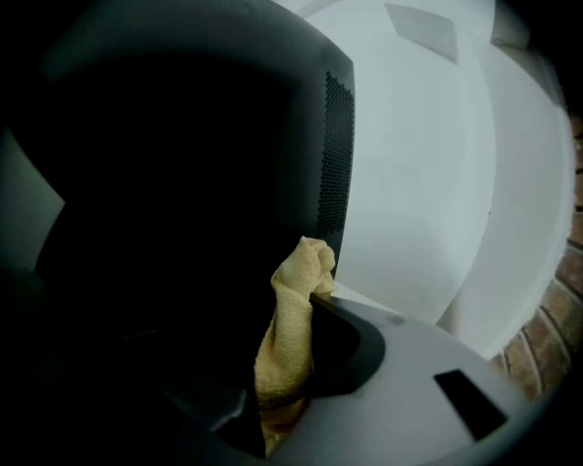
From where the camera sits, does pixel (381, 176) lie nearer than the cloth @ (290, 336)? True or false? False.
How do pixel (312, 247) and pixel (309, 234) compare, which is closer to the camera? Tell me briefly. Pixel (312, 247) is nearer the lens.
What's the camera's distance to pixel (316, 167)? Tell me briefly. It's roughly 133 millimeters from the lens.
